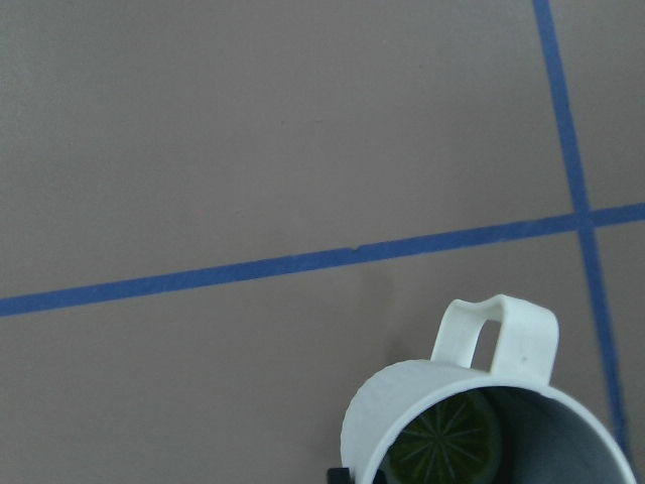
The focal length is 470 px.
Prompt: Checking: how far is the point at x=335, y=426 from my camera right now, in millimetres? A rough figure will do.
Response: 260 millimetres

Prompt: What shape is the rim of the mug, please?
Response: It is round.

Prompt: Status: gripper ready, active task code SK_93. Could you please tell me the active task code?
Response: It is SK_93.

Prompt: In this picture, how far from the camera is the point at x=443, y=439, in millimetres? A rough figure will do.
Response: 205 millimetres

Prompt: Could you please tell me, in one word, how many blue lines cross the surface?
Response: Two

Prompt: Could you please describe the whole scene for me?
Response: A white mug is on a plain greyish surface marked with crossing blue lines. Inside the mug is something round and green with lighter lines spreading out from its middle. A small dark part is visible at the bottom edge of the photo.

